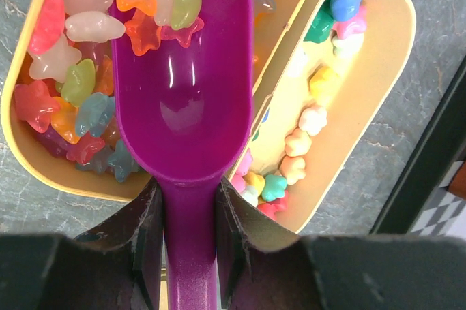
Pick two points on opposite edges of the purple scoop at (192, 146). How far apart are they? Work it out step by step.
True size ≈ 5.1 cm
Endpoints: (127, 146), (243, 146)
Size in pixels = 243 - 127 = 116 px
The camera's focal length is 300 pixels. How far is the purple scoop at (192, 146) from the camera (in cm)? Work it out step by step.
Distance from the camera = focal length × true size / size in pixels = 300 × 5.1 / 116 = 13.2 cm
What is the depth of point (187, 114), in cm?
14.7
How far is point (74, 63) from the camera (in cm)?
12.0
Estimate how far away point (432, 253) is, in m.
0.03
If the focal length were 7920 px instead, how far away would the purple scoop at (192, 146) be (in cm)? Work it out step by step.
Distance from the camera = focal length × true size / size in pixels = 7920 × 5.1 / 116 = 348.2 cm
